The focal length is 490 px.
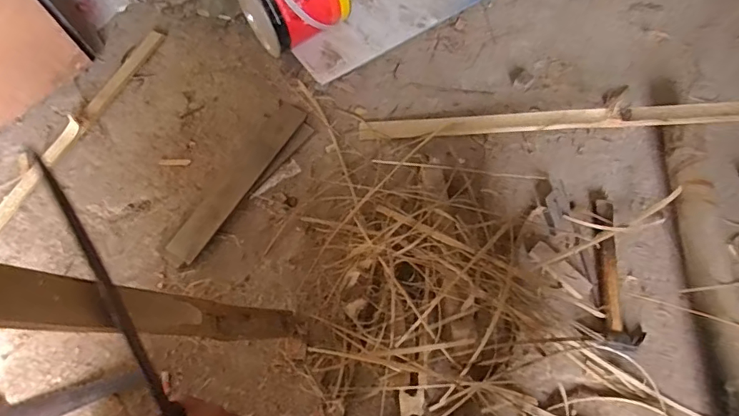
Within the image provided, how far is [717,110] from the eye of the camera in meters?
0.798

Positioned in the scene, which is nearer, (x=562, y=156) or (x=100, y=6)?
(x=562, y=156)

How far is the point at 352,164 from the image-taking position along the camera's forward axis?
866 millimetres

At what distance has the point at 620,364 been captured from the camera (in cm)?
71.8

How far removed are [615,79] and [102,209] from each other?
3.123 ft

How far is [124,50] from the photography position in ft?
3.184

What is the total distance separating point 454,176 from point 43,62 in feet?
2.501

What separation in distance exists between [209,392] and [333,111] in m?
0.511

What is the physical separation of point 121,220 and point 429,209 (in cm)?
51.8

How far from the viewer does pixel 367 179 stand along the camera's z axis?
84.7 centimetres

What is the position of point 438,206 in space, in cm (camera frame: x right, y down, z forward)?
(10.3, -0.3, 73.3)

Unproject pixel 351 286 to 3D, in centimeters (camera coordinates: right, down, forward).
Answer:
(-2.7, 11.9, 73.7)

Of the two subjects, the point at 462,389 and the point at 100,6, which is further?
the point at 100,6

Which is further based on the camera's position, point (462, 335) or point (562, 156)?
point (562, 156)

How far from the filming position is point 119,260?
79.7 cm

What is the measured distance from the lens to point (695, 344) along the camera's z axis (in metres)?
0.712

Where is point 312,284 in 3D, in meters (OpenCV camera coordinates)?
(-0.089, 0.120, 0.769)

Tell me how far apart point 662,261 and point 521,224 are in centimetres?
22.4

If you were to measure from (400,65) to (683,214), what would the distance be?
549mm

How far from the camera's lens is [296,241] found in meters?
0.803

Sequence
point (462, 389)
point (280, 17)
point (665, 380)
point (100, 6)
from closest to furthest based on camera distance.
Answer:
point (462, 389)
point (665, 380)
point (280, 17)
point (100, 6)

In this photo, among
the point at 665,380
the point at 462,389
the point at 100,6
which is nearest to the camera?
the point at 462,389

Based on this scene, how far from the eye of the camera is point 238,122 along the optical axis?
90.0cm
